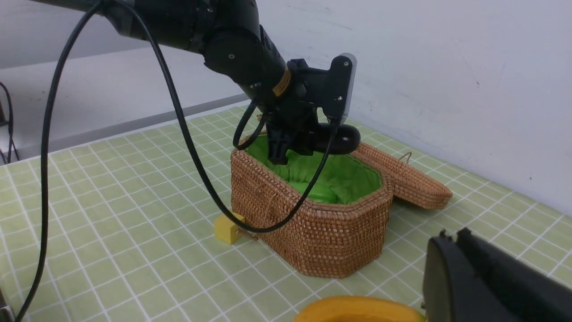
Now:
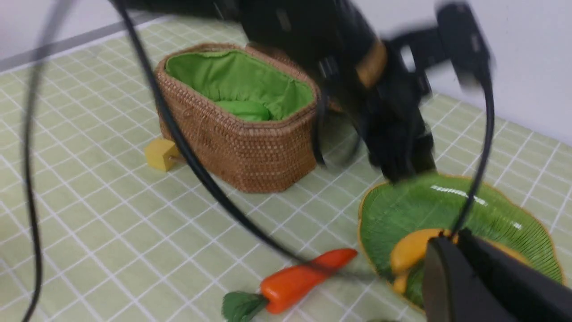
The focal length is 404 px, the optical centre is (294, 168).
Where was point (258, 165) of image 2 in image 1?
[321, 247]
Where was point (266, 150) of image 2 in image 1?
[332, 233]
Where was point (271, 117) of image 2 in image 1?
[337, 200]
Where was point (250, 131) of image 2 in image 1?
[318, 212]
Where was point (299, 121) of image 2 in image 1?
[367, 206]
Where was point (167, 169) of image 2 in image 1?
[232, 242]
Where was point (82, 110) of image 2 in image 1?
[162, 179]
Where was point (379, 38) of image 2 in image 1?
moved
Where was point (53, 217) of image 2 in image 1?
[121, 278]
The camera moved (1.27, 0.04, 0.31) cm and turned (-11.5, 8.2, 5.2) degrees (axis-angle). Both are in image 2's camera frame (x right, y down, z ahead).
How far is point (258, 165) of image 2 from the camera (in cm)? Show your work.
Same point in image 1: (321, 247)
Lens distortion: small
Corrected for the turn = (321, 247) rotated by (11.5, -8.2, -5.2) degrees = (266, 165)
Disparity in x = 266 - 258 = 8 px, too small to triangulate
Estimated depth: about 55.9 cm
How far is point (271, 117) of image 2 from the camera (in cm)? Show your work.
Same point in image 1: (337, 200)
Lens distortion: small
Corrected for the turn = (337, 200) rotated by (11.5, -8.2, -5.2) degrees = (278, 117)
Disparity in x = 278 - 271 = 7 px, too small to triangulate
Estimated depth: about 69.1 cm
